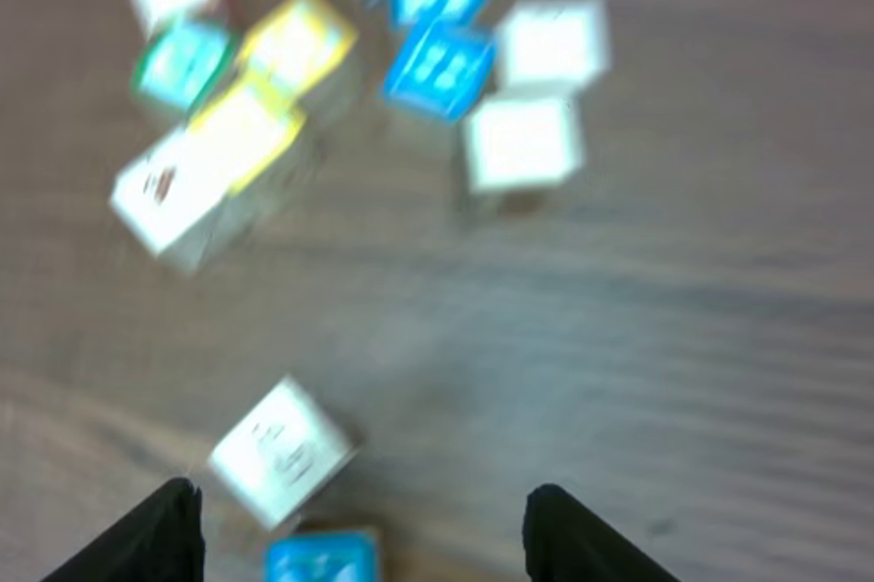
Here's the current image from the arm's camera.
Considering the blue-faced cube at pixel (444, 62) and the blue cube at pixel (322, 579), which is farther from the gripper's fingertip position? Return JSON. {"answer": "blue-faced cube"}
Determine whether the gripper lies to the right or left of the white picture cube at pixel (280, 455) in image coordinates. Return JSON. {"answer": "right"}
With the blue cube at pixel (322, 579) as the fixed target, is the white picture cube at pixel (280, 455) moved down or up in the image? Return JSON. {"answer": "down"}
